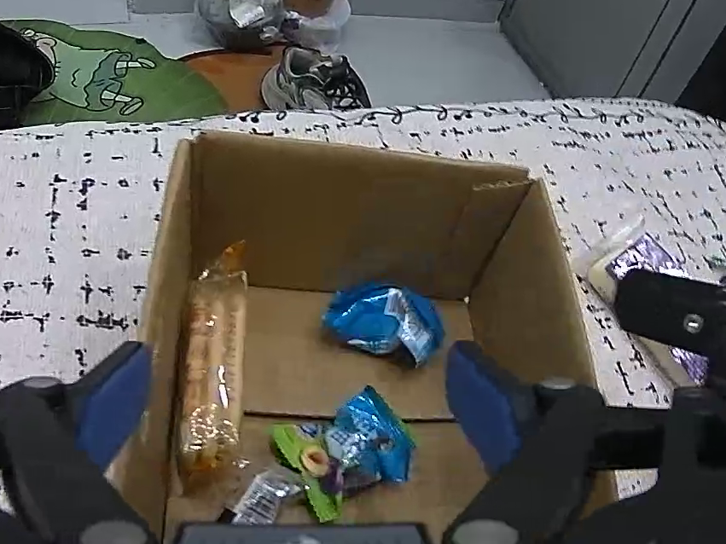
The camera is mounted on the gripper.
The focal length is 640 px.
If you stood where the camera is, facing the same way, which way, right or left, would you turn your head to look straight at the long orange snack bar? -> left
If the long orange snack bar is the target, which direction of camera turn would worsen the aim, right or left? -> right
If a laser pointer held at the blue packet at (384, 321) put its dot on the small silver packet at (262, 495), in which direction across the image was it shining, left or right? -> left
With the photo rotated by two full turns, is the blue packet at (384, 321) to the right or left of the small silver packet at (262, 495)? -> right
